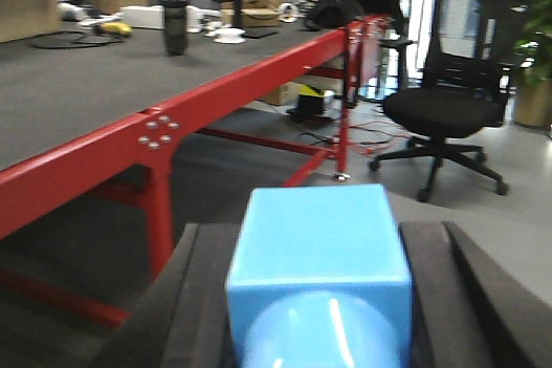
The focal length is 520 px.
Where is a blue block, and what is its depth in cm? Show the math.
Position in the image: (319, 284)
Edges: (226, 286), (411, 286)
Size in the image = 411 - 226 = 185 px
Actual size: about 3.0 cm
Distance from the camera = focal length * actual size / size in the image = 520 * 3.0 / 185 = 8.4 cm
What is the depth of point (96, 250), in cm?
188.1
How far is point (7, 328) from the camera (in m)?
1.493
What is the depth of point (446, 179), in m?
2.471
